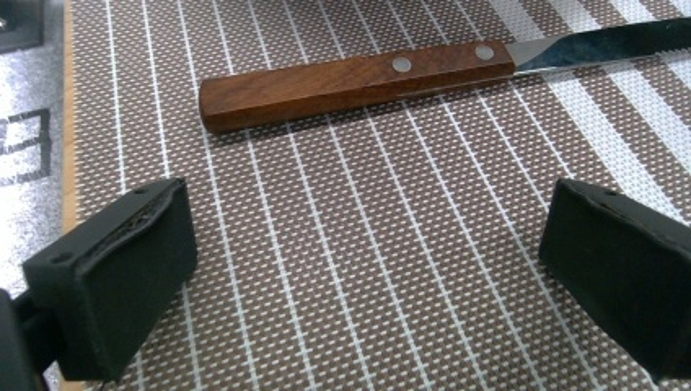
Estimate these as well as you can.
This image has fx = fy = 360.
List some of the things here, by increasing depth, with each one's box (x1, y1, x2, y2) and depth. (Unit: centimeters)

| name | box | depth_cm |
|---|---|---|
| brown woven placemat | [72, 0, 691, 389] | 9.7 |
| wooden handled knife | [199, 18, 691, 134] | 10.4 |

